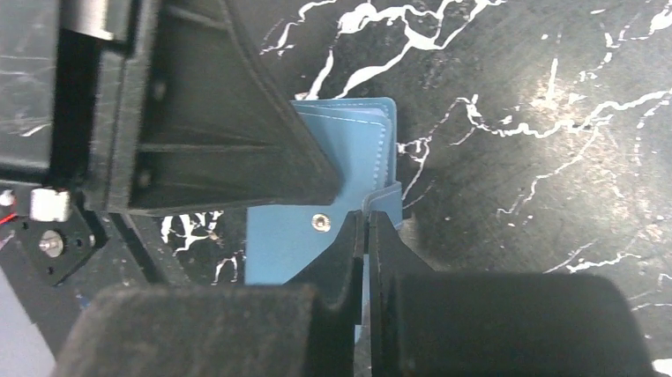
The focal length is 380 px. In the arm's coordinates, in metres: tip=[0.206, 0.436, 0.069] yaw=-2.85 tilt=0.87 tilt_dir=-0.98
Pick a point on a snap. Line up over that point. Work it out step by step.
Snap: pixel (322, 221)
Going straight down, the gripper lands at: (389, 198)
Offset right in the picture ~ -0.021 m
Offset up in the picture ~ -0.006 m
Picture right, in the arm's axes = (cos(yaw), sin(yaw)) = (cos(-2.85), sin(-2.85)) = (-0.958, -0.287)
Picture up, in the arm's axes = (-sin(yaw), cos(yaw)) = (0.287, -0.958)
Move = offset right * picture right + offset up * picture up = -0.021 * (-0.958, -0.287) + (-0.006) * (0.287, -0.958) = (0.018, 0.012) m
Goal = tip + move = (0.206, 0.436) + (0.018, 0.012) = (0.224, 0.448) m
Length of the move = sqrt(0.018**2 + 0.012**2) = 0.022 m
Lined up before moving (within 0.02 m)? 0.022 >= 0.02, so no
